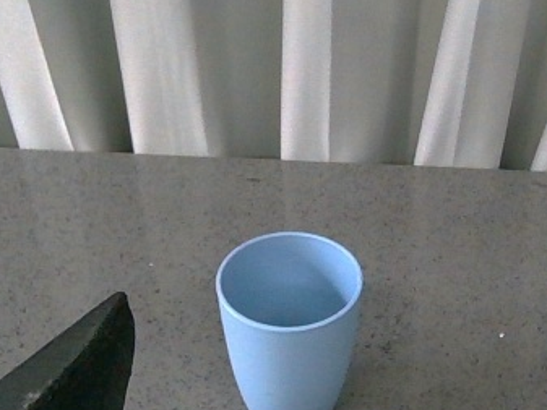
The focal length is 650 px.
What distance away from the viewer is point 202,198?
23.56 inches

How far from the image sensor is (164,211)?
0.58 m

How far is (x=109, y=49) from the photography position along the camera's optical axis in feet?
2.12

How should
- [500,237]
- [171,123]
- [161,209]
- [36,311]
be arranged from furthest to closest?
[171,123] > [161,209] > [500,237] > [36,311]

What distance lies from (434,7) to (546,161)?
0.629ft

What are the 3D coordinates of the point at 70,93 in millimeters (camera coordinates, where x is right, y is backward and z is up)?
(-193, -638, 108)

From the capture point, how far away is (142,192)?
608 mm

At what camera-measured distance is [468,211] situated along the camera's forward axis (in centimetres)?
57.1

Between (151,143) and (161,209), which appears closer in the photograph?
(161,209)

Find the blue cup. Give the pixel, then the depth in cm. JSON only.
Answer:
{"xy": [291, 333], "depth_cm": 31.3}

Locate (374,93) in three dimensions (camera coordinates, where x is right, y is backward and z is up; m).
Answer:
(0.097, -0.613, 0.107)

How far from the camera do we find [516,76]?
59.4 cm

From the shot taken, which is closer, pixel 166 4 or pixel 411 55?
pixel 166 4

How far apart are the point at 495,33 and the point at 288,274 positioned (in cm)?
30.4

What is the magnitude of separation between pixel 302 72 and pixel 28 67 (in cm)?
25.4

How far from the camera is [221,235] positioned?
551 millimetres

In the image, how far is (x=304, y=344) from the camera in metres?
0.32

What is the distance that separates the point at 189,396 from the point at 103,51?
0.37m
